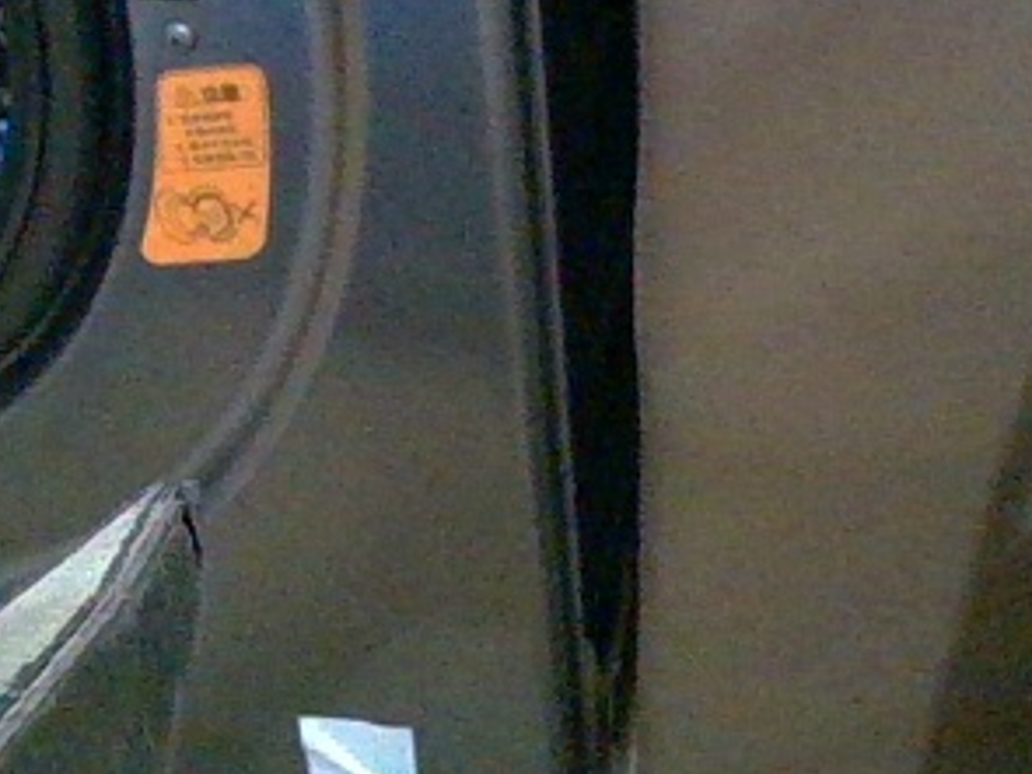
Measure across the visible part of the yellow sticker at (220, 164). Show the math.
Physical span ≈ 3.3 cm
Opposite edges: (155, 164), (271, 164)
Span in pixels = 271 - 155 = 116 px
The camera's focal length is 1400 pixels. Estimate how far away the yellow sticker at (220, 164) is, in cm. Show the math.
Depth = focal length · physical span / span in pixels = 1400 · 3.3 / 116 = 39.8 cm
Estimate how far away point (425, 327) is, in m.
0.40
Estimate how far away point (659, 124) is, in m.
0.39
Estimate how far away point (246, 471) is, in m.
0.44
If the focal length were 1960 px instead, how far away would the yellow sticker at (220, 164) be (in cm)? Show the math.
Depth = focal length · physical span / span in pixels = 1960 · 3.3 / 116 = 55.8 cm
